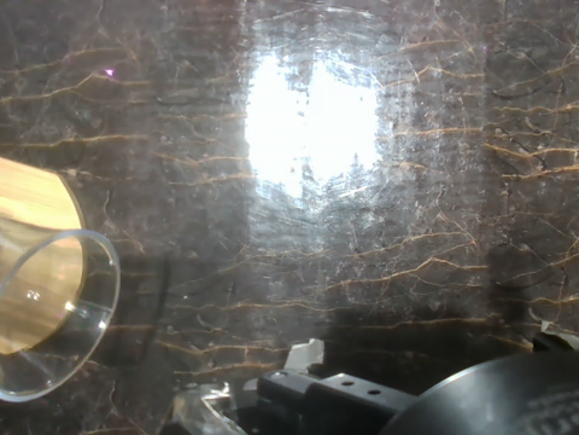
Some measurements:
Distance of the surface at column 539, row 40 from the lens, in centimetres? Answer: The surface at column 539, row 40 sits about 40.7 cm away.
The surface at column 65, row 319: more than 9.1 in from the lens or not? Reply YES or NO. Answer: YES
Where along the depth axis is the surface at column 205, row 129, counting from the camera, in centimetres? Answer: Its depth is about 42.9 cm.
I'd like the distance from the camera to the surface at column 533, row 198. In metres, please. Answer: Its depth is about 0.409 m.
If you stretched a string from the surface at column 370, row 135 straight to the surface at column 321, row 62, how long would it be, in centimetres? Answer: Somewhere around 6.8 cm.
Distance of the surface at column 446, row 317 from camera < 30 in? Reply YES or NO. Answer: YES
